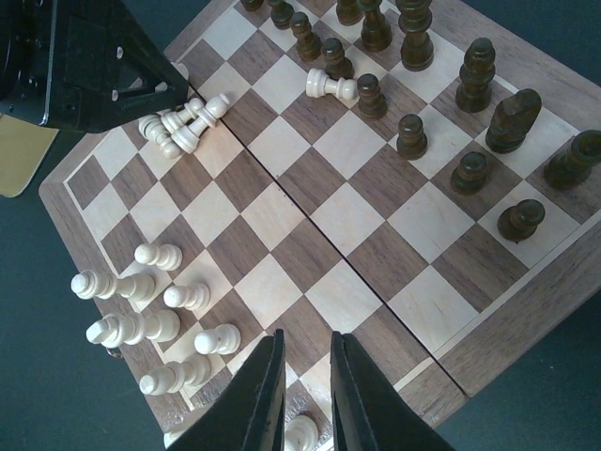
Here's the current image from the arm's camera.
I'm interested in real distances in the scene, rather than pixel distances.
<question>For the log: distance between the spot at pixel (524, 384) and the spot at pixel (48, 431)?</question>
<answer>Approx. 12.2 in</answer>
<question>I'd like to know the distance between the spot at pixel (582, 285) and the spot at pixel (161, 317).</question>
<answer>Approx. 8.2 in</answer>
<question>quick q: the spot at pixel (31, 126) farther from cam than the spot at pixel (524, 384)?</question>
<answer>Yes</answer>
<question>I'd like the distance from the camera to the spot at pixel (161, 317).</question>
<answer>Approx. 8.2 in</answer>
